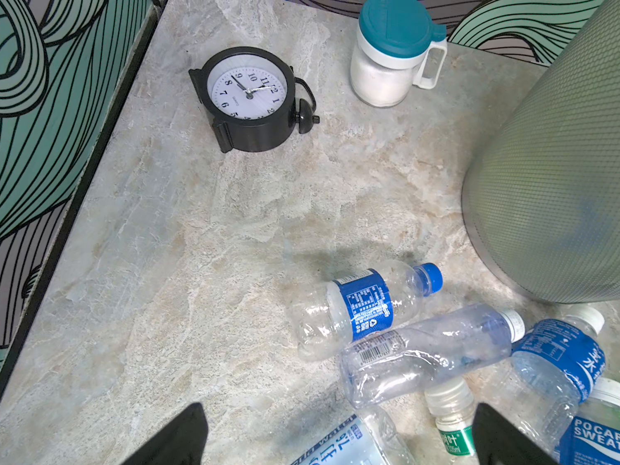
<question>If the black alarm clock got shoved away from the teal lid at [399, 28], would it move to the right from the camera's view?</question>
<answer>No.</answer>
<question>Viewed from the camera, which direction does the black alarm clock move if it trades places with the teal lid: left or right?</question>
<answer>Right.</answer>
